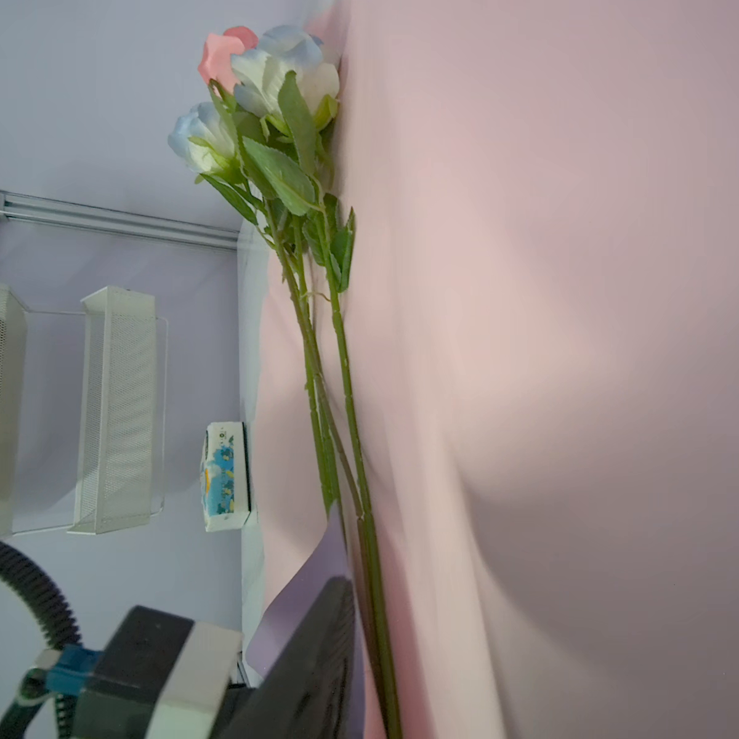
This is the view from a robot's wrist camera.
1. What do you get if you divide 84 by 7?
12
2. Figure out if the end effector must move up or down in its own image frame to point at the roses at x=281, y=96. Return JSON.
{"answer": "up"}
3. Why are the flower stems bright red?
The flower stems are actually green, not red.
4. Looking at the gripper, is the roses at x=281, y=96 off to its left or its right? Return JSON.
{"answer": "left"}
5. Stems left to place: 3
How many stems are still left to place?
3 stems
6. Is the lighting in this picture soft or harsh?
Soft, with gentle shadows
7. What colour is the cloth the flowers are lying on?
Pale pink
